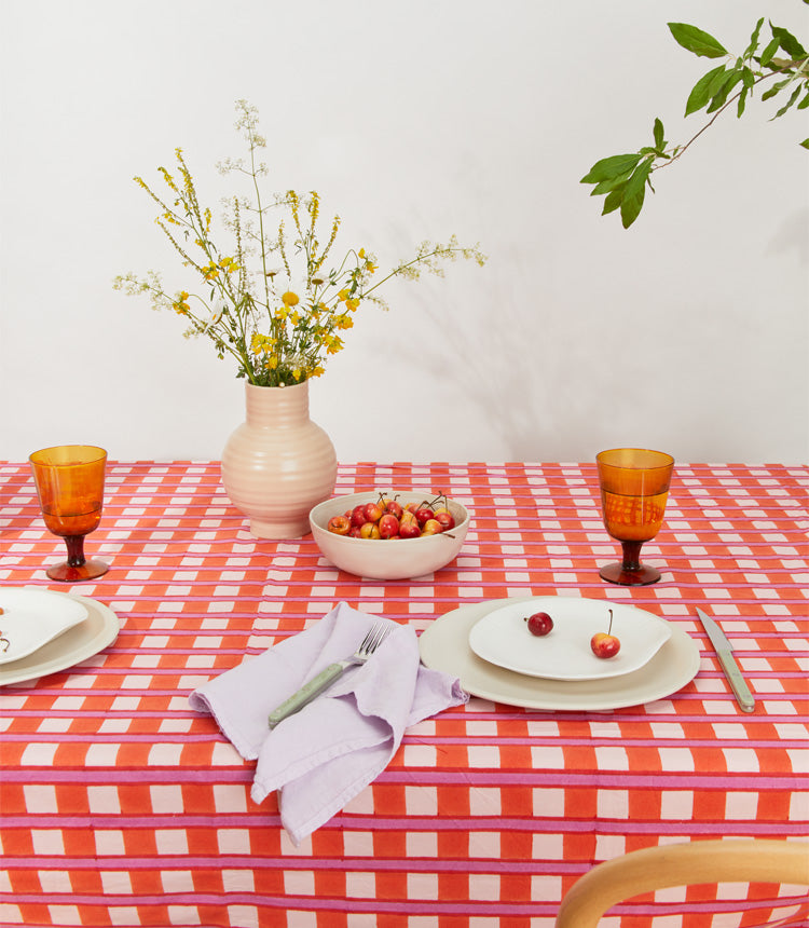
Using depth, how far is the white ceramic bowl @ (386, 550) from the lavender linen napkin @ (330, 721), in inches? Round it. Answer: About 12 inches.
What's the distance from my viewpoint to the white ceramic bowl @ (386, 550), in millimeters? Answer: About 1687 millimeters.
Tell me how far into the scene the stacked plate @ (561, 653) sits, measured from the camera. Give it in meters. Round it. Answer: About 1.52 meters.
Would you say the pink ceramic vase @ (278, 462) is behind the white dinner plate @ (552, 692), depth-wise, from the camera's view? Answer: Yes.
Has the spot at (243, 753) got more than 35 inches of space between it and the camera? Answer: Yes.
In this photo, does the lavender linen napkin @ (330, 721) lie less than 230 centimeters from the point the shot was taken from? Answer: Yes.
